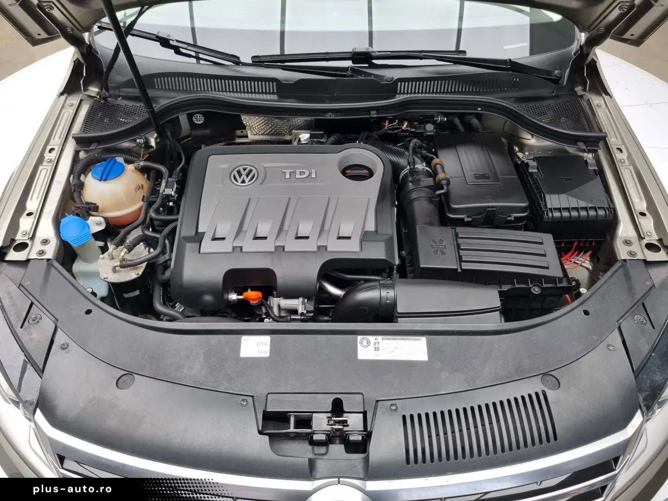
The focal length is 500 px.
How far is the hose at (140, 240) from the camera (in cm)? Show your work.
Endpoints: (126, 250), (158, 236)
Physical size ≈ 7.7 cm
Size in pixels = √((158 − 126)² + (250 − 236)²) = 35 px
Distance = focal length × physical size / size in pixels = 500 × 7.7 / 35 = 110.0 cm
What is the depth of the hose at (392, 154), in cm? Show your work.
Endpoints: (370, 141), (400, 174)
Physical size ≈ 11.1 cm
Size in pixels = √((400 − 370)² + (174 − 141)²) = 45 px
Distance = focal length × physical size / size in pixels = 500 × 11.1 / 45 = 123.3 cm
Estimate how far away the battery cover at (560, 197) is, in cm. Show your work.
Endpoints: (529, 199), (609, 199)
Physical size ≈ 19.7 cm
Size in pixels = 609 − 529 = 80 px
Distance = focal length × physical size / size in pixels = 500 × 19.7 / 80 = 123.1 cm
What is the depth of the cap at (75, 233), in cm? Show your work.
Endpoints: (74, 215), (74, 247)
Physical size ≈ 7.2 cm
Size in pixels = 247 − 215 = 32 px
Distance = focal length × physical size / size in pixels = 500 × 7.2 / 32 = 112.5 cm
